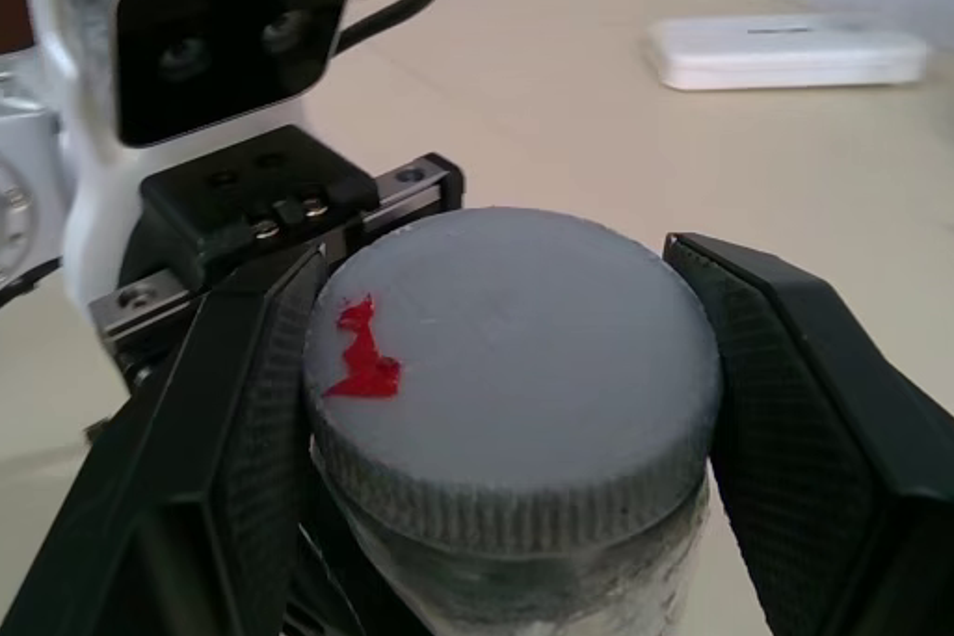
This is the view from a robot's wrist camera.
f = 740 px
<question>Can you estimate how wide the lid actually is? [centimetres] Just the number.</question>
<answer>4.4</answer>
